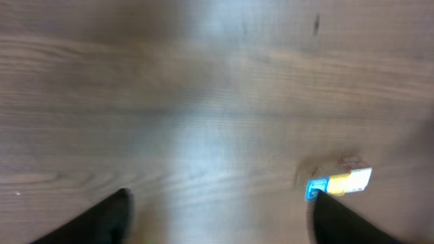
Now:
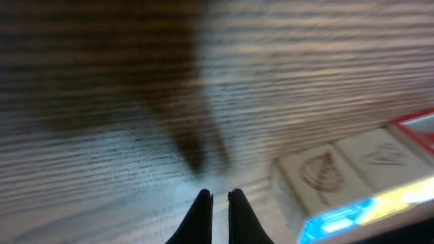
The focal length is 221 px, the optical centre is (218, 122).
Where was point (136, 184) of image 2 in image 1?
[256, 168]
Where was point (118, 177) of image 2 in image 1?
[253, 164]
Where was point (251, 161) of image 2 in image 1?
[290, 167]
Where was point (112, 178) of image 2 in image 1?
[252, 165]
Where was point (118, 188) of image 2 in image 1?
[251, 168]
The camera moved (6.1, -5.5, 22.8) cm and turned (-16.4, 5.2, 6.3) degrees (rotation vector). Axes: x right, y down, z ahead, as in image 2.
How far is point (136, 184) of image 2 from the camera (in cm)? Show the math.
Match in image 1: (256, 168)
Lens distortion: small
Corrected for the turn = (256, 168) rotated by (16.4, -5.2, -6.3) degrees = (236, 101)
Shift in x = 236 - 136 = 100 px
Pixels from centre = 236 - 218 = 18 px
Depth = (focal length * move right - pixels from centre * move ahead) / shift = (221 * 6.1 - 18 * 22.8) / 100 = (1348.1 - 410.4) / 100 = 937.7 / 100 = 9.4 cm
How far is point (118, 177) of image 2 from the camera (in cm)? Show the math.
Match in image 1: (253, 164)
Lens distortion: small
Corrected for the turn = (253, 164) rotated by (16.4, -5.2, -6.3) degrees = (233, 97)
Shift in x = 233 - 118 = 115 px
Pixels from centre = 233 - 218 = 15 px
Depth = (focal length * move right - pixels from centre * move ahead) / shift = (221 * 6.1 - 15 * 22.8) / 115 = (1348.1 - 342) / 115 = 1006.1 / 115 = 8.7 cm
